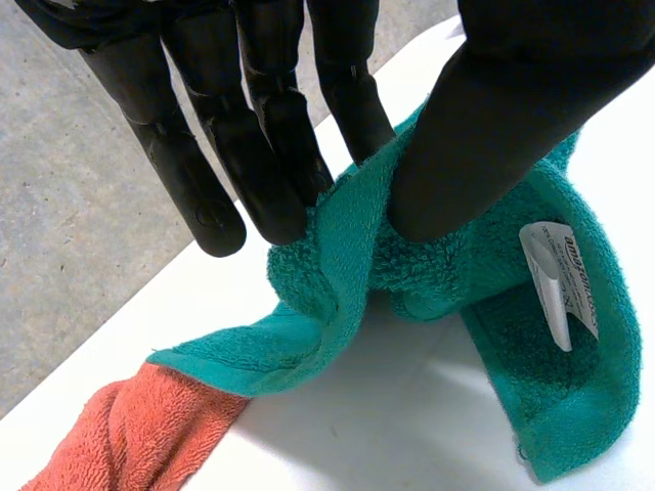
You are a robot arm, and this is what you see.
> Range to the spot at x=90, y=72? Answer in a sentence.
From the viewpoint of this photo, the spot at x=90, y=72 is 22.4 in away.
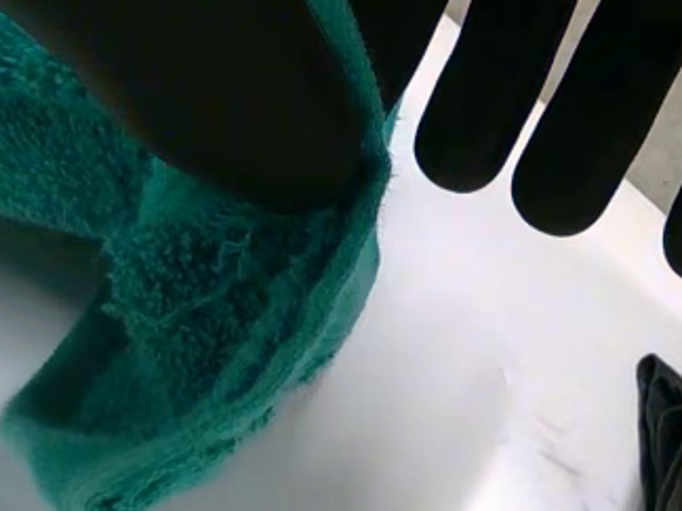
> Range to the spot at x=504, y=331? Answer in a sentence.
From the viewpoint of this photo, the spot at x=504, y=331 is 13.1 in away.
